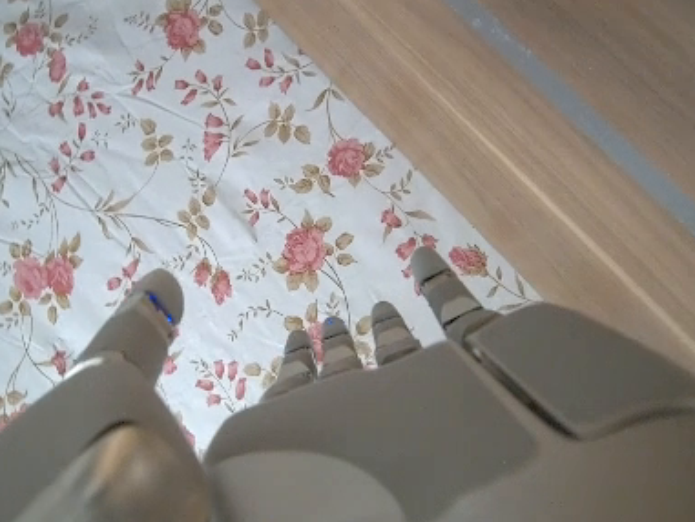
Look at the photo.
(1) Pixel (362,41) to pixel (117,276), how far, in centimetres? Roughly is fine.
Solution: about 40 cm
(2) i need the depth for pixel (362,41)
(in centimetres) Roughly is fine.
Solution: about 38 cm
(3) Which is closest to the camera between pixel (497,168) and pixel (165,37)?
Solution: pixel (497,168)
(4) Looking at this photo, what's the depth of pixel (117,276), in centimetres? Roughly is fine.
Solution: about 51 cm
(5) Quick check: how far is pixel (431,108) from pixel (243,375), in centimetres? Roughly is fine.
Solution: about 35 cm
(6) Using depth, how far is pixel (165,37) from pixel (497,168), in centimetres? Roughly is fine.
Solution: about 46 cm
